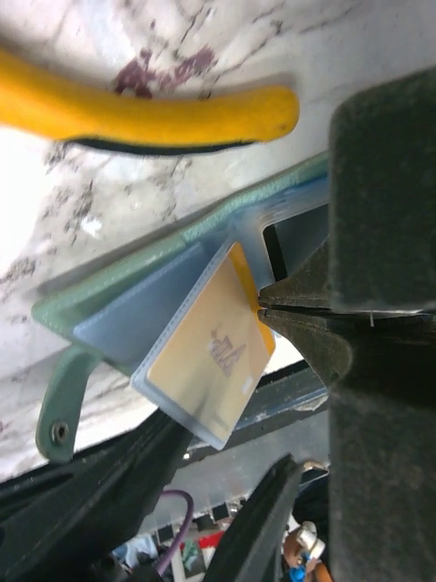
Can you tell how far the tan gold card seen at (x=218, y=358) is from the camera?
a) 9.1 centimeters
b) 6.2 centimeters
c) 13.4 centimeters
c
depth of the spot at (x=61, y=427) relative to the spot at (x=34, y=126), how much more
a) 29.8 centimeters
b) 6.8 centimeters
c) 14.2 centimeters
b
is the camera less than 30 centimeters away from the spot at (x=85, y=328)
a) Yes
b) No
a
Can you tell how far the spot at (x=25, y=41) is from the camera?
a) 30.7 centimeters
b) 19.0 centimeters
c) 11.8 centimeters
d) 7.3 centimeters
d
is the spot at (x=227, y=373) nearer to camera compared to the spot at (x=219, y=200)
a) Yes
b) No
b
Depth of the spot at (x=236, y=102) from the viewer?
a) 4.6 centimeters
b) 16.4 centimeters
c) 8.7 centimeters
c
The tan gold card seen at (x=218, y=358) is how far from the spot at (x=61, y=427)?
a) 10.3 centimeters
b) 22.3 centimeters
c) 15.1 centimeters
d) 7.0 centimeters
d
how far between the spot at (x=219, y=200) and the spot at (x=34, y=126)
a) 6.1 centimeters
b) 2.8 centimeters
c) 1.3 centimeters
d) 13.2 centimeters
a
